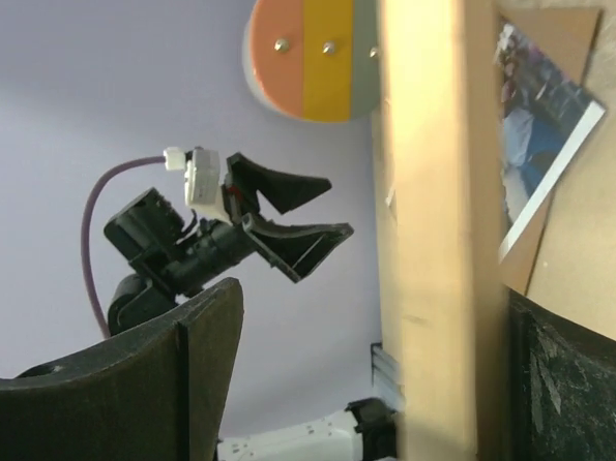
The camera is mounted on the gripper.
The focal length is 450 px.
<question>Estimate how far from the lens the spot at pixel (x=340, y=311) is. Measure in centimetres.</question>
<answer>95.7</answer>
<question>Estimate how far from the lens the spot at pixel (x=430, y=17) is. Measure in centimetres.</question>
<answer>10.9</answer>
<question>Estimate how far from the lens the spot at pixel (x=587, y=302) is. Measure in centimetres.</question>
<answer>40.1</answer>
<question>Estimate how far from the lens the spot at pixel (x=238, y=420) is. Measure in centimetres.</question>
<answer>92.3</answer>
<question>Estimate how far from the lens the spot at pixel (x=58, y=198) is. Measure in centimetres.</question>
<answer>83.2</answer>
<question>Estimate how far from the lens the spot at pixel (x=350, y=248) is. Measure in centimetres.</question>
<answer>94.9</answer>
